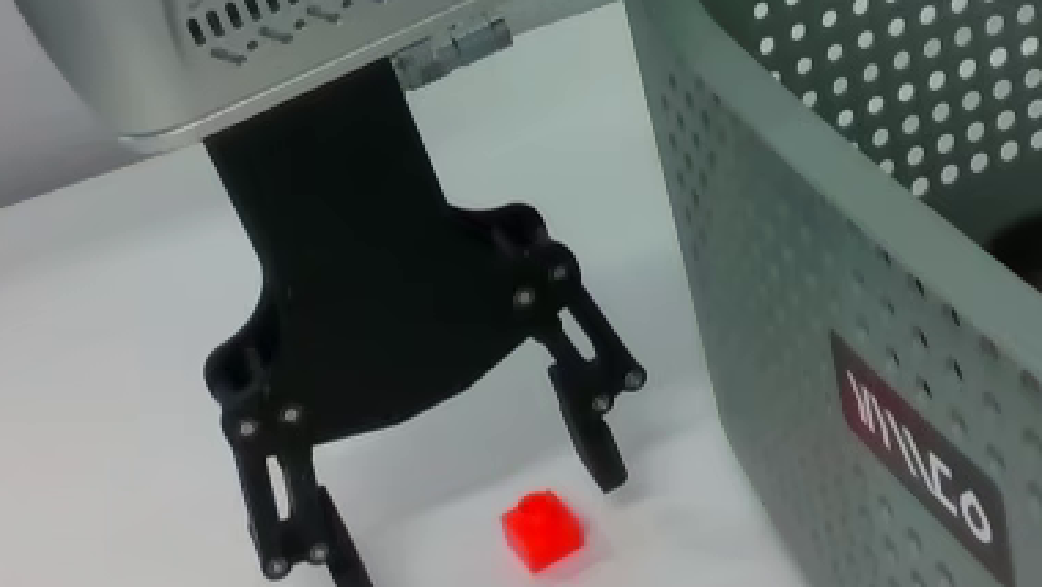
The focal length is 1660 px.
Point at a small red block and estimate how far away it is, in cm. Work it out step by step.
Position in the image: (544, 530)
Edges: (519, 502), (563, 558)
Size in the image = √((563 − 519)² + (558 − 502)²) = 71 px
Real size ≈ 1.8 cm
Distance from the camera = focal length × real size ÷ size in the image = 1660 × 1.8 ÷ 71 = 42.1 cm
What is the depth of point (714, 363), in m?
0.419
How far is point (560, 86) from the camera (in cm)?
65.3
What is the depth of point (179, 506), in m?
0.473
